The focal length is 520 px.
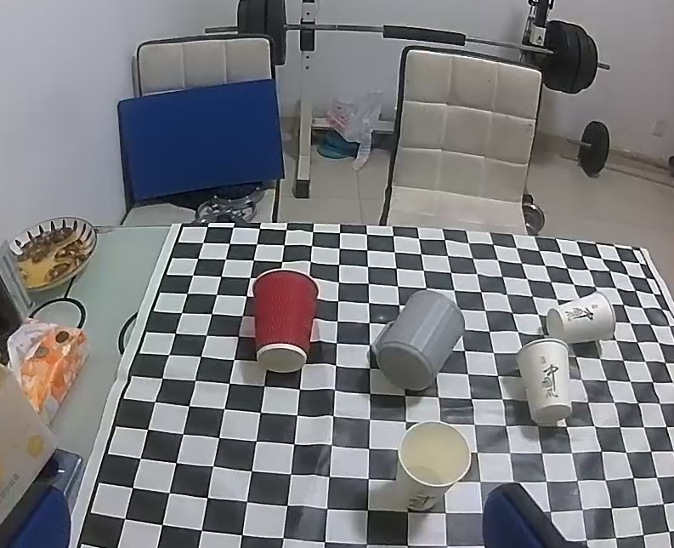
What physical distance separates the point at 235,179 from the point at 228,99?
0.235 metres

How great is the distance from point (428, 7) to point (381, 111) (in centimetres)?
58.9

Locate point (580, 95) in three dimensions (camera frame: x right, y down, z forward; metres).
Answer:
(1.346, -0.998, 2.543)

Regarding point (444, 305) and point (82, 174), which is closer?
point (444, 305)

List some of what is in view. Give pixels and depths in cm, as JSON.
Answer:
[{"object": "side table", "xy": [110, 270], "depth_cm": 79.4}, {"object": "red cup", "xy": [286, 318], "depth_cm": 64.2}, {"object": "dish", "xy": [54, 253], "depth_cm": 79.5}, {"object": "barbell rack", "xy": [407, 31], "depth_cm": 198.2}, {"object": "cream cup", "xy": [433, 465], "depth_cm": 48.7}, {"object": "grey cup", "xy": [417, 327], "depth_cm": 63.0}]

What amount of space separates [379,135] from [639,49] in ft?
5.159

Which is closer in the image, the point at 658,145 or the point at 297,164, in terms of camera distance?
the point at 297,164

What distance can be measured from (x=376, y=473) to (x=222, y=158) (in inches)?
43.44

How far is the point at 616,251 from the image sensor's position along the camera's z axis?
907 millimetres

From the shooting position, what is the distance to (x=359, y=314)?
74.4 cm

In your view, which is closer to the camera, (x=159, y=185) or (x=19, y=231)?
(x=19, y=231)

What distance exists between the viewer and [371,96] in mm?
2473

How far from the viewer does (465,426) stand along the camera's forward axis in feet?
2.020

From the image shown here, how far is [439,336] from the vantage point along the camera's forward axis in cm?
63.1

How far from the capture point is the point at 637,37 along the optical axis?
2.278 m

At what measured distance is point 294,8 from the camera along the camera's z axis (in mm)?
2216

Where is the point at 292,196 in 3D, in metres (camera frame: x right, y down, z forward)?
(-0.185, -0.331, 2.226)

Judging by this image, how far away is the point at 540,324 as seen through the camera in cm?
75.2
